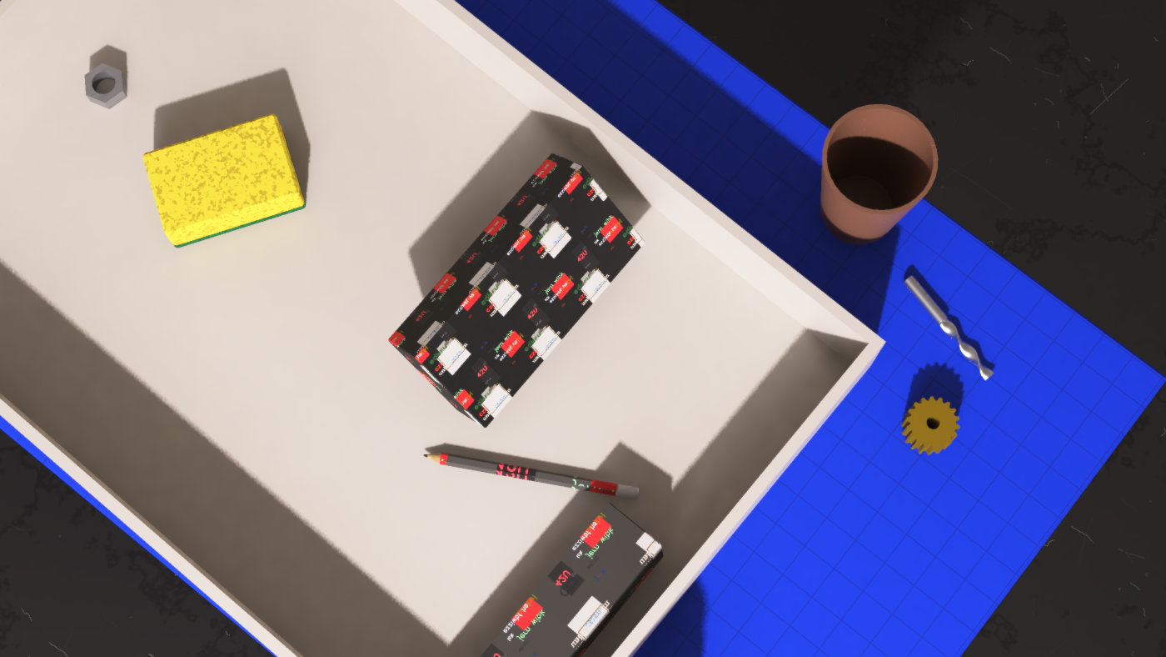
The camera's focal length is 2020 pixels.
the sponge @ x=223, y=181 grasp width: 7 centimeters
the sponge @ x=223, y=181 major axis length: 10 centimeters
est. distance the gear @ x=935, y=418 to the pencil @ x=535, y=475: 27 centimeters
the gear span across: 3 centimeters
